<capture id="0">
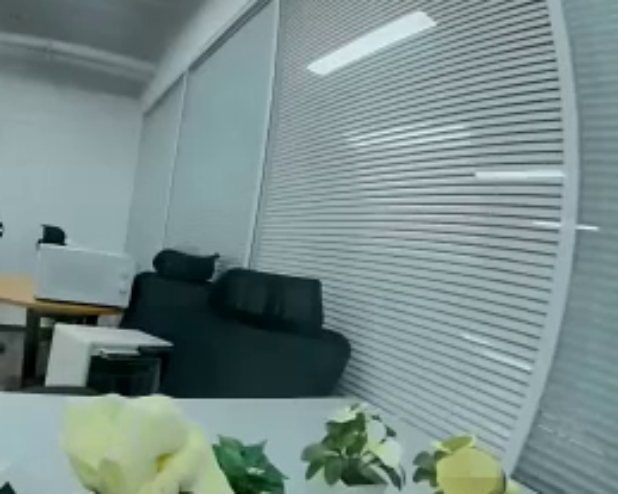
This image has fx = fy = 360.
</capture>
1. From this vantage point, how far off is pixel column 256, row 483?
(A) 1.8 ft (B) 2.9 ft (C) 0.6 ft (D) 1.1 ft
(D) 1.1 ft
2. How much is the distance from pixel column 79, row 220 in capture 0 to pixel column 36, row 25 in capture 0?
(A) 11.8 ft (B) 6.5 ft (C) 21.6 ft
(B) 6.5 ft
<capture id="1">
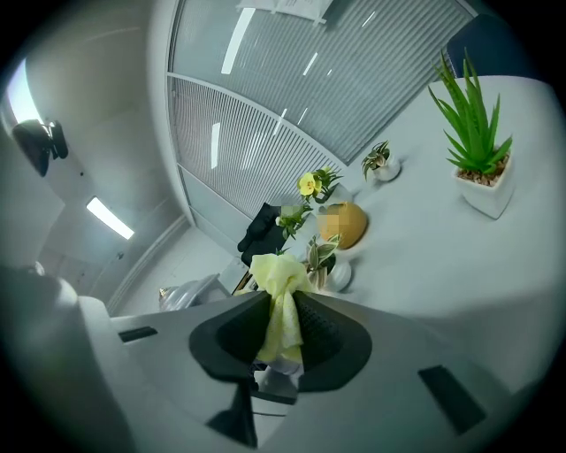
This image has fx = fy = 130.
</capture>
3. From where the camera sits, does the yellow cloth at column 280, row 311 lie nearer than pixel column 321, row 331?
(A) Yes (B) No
(B) No
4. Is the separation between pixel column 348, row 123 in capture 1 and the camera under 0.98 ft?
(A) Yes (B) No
(B) No
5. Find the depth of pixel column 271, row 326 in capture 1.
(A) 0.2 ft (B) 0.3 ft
(B) 0.3 ft
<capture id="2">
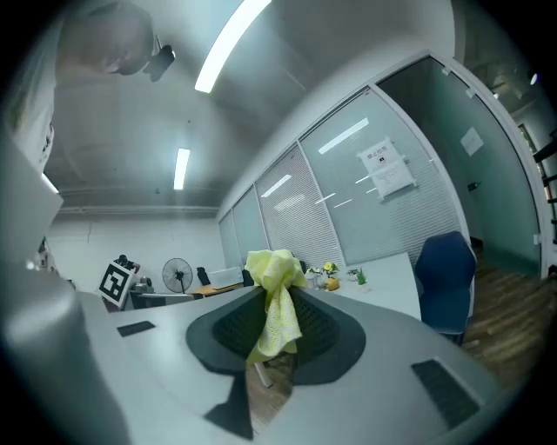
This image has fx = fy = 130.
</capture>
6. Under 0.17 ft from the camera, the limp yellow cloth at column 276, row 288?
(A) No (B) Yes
(A) No
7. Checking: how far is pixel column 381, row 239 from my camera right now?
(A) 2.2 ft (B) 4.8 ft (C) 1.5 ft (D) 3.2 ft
(D) 3.2 ft
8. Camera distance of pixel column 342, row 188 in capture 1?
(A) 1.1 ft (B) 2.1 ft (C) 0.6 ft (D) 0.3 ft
(A) 1.1 ft
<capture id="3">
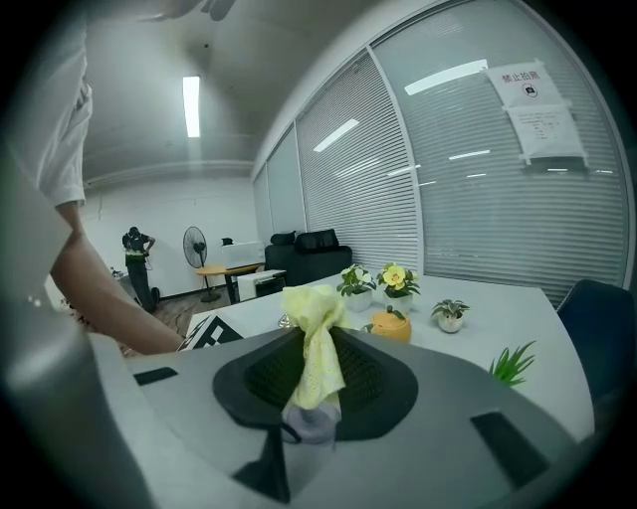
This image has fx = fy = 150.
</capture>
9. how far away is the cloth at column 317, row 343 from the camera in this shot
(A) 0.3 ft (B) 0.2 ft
(A) 0.3 ft
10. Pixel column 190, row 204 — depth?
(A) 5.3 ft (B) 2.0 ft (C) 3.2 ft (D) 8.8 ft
(D) 8.8 ft
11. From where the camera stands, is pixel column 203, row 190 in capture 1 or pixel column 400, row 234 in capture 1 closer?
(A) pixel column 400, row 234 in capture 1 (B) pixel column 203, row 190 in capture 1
(A) pixel column 400, row 234 in capture 1
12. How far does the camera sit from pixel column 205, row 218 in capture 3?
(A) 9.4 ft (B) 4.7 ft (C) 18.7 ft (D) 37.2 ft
(A) 9.4 ft
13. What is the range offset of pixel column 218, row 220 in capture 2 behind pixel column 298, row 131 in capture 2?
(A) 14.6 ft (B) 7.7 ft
(B) 7.7 ft
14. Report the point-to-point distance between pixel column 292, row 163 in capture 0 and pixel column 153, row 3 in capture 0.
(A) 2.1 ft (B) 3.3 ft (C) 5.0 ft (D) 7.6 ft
(D) 7.6 ft
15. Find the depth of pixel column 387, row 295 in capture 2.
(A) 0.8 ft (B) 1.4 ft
(B) 1.4 ft
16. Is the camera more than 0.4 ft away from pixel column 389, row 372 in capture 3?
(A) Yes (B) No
(B) No
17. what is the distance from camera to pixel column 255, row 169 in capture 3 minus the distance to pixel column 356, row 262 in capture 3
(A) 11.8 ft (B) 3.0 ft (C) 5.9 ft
(C) 5.9 ft
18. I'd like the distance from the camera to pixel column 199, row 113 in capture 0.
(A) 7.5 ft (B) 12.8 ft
(A) 7.5 ft
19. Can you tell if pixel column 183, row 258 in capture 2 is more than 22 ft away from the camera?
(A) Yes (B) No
(B) No
